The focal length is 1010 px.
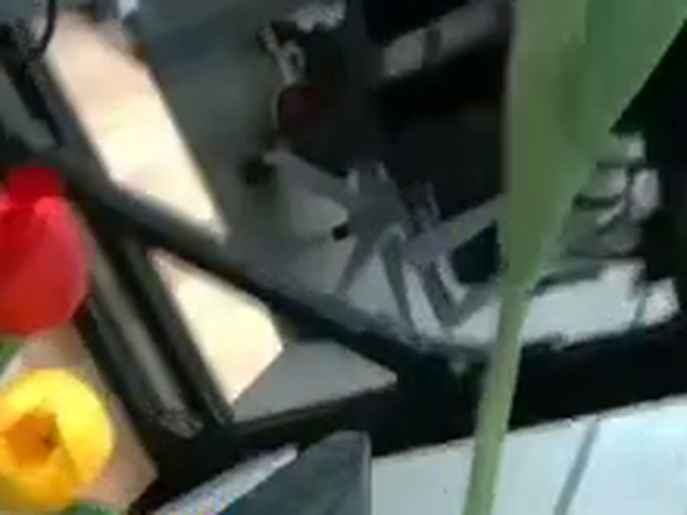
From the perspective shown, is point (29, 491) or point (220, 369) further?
point (220, 369)

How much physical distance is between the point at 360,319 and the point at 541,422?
0.12 metres

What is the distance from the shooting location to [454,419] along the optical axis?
22.20 inches

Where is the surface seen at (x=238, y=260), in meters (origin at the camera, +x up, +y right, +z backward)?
(-0.002, -0.058, -0.592)

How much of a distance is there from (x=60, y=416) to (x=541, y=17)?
14.4 centimetres

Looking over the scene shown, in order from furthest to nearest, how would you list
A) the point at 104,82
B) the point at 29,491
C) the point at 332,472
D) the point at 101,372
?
the point at 104,82, the point at 101,372, the point at 29,491, the point at 332,472

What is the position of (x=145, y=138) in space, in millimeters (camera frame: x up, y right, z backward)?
(85, -142, -762)

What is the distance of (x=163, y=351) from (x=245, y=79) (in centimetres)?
168.4

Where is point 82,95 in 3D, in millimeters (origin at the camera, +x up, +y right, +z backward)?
(109, -175, -718)

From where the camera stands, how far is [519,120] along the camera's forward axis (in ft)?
0.53

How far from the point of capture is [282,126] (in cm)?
237.8

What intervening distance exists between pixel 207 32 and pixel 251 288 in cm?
125.3

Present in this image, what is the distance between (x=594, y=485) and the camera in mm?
3562

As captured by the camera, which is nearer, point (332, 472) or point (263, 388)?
point (332, 472)

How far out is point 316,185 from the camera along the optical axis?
95.35 inches

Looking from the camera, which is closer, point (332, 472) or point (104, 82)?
point (332, 472)

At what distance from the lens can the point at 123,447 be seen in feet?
2.17

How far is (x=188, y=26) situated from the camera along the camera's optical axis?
1.77 m

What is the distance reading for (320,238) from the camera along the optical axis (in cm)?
239.2

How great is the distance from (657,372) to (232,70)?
1894 millimetres

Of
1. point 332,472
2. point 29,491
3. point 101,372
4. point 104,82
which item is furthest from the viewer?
point 104,82

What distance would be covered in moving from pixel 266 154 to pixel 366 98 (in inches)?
80.83

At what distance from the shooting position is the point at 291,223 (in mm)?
2318
